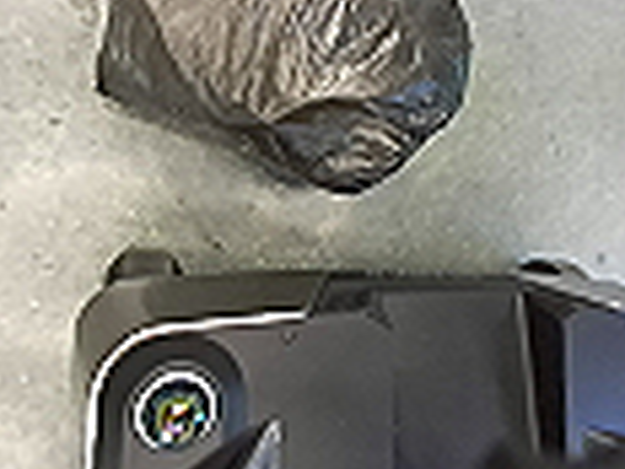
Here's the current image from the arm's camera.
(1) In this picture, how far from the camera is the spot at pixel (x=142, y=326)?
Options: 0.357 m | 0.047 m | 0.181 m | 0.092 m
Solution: 0.357 m
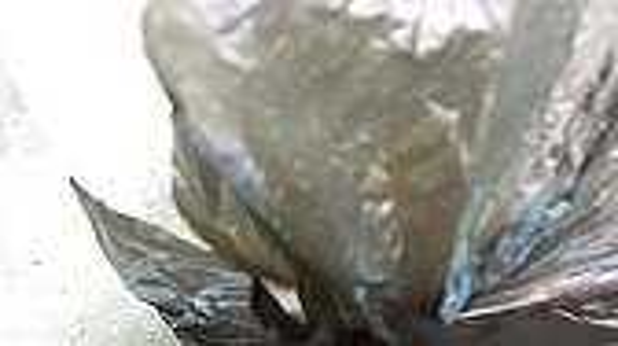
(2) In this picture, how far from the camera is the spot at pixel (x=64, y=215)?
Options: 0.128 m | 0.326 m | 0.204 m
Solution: 0.204 m
